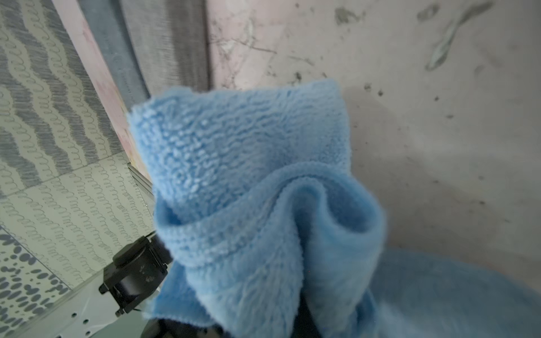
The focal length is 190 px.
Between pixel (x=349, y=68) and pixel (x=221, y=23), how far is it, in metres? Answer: ~0.097 m
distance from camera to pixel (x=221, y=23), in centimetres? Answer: Roughly 13.5 cm.
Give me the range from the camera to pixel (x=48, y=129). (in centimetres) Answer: Its depth is about 43.9 cm.
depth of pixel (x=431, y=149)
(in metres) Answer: Pixel (x=431, y=149) sits about 0.090 m away.
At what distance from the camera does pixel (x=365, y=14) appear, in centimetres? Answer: Maybe 8.5 cm.
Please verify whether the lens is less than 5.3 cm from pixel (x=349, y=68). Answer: no
